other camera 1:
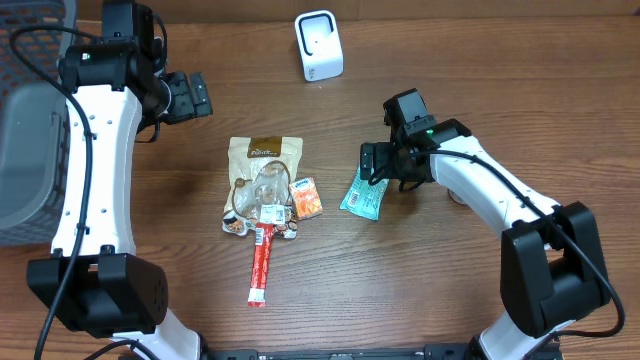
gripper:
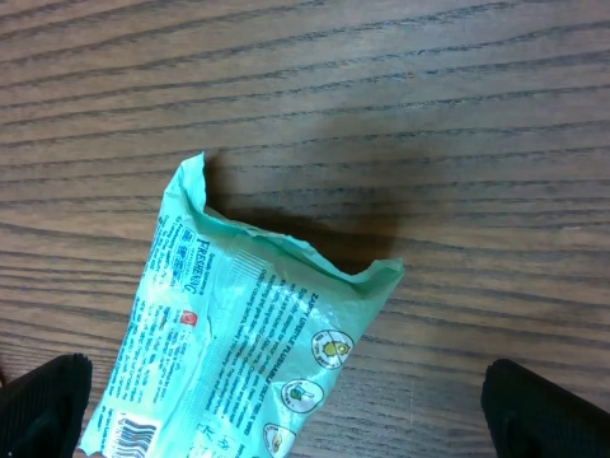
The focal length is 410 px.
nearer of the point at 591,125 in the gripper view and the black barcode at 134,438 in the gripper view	point at 591,125 in the gripper view
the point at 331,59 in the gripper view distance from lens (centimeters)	13.1
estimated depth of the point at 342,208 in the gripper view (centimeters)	13.9
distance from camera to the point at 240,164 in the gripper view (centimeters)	14.1
